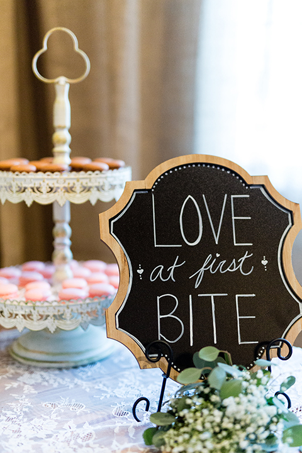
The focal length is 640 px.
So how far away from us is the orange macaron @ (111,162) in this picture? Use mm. roughly 1015 mm
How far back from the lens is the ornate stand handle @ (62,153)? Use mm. roughly 1013 mm
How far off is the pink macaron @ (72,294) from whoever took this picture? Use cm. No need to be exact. roughly 96 cm
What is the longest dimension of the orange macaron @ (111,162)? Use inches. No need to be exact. roughly 2 in
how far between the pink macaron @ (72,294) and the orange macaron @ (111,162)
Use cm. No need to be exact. roughly 22 cm
